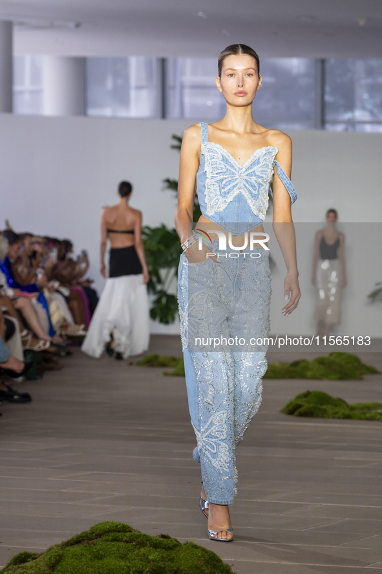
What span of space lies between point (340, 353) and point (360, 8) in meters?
5.05

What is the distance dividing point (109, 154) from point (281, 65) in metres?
10.3

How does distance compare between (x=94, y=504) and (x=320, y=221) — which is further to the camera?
(x=320, y=221)

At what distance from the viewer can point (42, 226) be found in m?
19.2

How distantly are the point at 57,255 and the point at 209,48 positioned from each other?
26.1 ft

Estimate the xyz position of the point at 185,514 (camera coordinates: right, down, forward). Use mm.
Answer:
(-17, 735, 5000)

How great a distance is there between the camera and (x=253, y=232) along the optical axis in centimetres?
466

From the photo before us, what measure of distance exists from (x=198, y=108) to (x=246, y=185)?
24944mm

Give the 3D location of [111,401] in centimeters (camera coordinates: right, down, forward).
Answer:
(-49, 71, 954)

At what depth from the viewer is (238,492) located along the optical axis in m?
5.61

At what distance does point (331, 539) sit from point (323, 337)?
74cm

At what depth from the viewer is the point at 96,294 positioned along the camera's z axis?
16.3 metres

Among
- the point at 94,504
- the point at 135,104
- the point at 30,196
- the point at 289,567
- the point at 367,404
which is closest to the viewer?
the point at 289,567

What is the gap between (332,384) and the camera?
1130 cm

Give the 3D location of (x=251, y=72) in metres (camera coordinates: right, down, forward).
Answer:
(0.18, -0.64, 4.61)

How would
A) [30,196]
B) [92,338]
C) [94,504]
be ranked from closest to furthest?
[94,504] < [92,338] < [30,196]

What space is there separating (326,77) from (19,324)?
19134mm

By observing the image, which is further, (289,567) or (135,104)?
(135,104)

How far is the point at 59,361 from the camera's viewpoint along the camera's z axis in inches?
535

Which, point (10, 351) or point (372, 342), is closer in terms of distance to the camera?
point (372, 342)

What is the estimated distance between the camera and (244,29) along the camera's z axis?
19.3 m

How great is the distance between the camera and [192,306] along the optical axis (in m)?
4.60

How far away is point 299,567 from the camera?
4.10m
